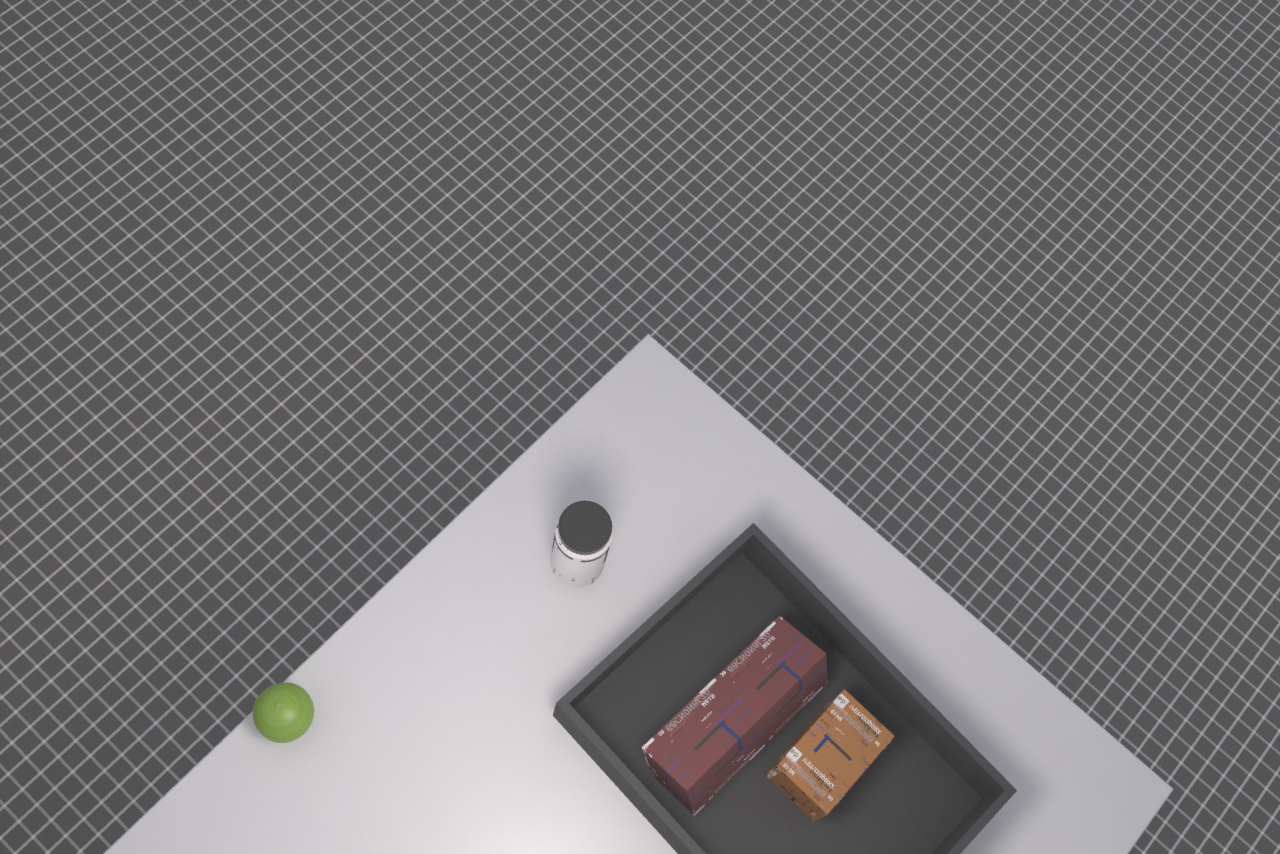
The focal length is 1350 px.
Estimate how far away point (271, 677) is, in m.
2.203
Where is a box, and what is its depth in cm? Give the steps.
Position in the image: (829, 755)
Endpoints: (791, 799), (868, 712)
Apparent span = √((868 - 791)² + (799 - 712)²) = 116 px
True span ≈ 12.4 cm
Depth = focal length · true span / apparent span = 1350 · 12.4 / 116 = 144.3 cm
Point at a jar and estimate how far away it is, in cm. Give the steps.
Position in the image: (581, 543)
Endpoints: (554, 537), (608, 550)
Apparent span = √((608 - 554)² + (550 - 537)²) = 56 px
True span ≈ 5.9 cm
Depth = focal length · true span / apparent span = 1350 · 5.9 / 56 = 142.2 cm
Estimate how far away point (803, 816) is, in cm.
147.1
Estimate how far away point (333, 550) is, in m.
2.293
